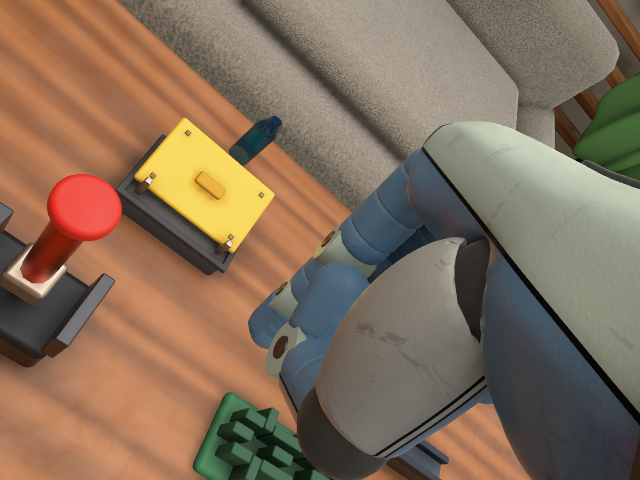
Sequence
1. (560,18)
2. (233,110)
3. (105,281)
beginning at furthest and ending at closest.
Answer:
(560,18) → (233,110) → (105,281)

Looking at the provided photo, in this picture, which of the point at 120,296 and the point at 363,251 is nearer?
the point at 363,251

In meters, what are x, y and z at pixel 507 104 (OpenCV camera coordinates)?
(0.732, -0.529, 2.030)

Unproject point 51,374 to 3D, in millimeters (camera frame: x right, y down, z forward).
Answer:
(-246, 123, 476)

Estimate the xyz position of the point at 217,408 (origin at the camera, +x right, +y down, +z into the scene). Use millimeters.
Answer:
(-112, 184, 568)

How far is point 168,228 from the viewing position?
0.57 meters

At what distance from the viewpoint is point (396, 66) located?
5.113 feet

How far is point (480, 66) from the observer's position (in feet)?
6.55

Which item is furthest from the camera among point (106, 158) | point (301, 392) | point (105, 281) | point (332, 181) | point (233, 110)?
point (332, 181)

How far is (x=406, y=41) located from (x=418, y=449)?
4.396 ft

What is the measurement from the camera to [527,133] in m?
2.13

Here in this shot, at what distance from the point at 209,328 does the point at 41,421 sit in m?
0.19

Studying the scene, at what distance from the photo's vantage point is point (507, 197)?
79mm

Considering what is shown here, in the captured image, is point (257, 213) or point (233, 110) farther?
point (233, 110)

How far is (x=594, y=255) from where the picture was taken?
0.199 ft

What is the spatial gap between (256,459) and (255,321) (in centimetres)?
42.8

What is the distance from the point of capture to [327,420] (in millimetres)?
91

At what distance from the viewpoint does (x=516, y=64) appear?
7.061 ft

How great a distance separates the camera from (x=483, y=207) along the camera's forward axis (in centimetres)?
8.2

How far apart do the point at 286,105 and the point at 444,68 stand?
0.68 m

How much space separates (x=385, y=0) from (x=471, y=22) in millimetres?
577

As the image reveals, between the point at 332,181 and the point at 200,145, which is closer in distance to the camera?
the point at 200,145

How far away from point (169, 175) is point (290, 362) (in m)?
0.50
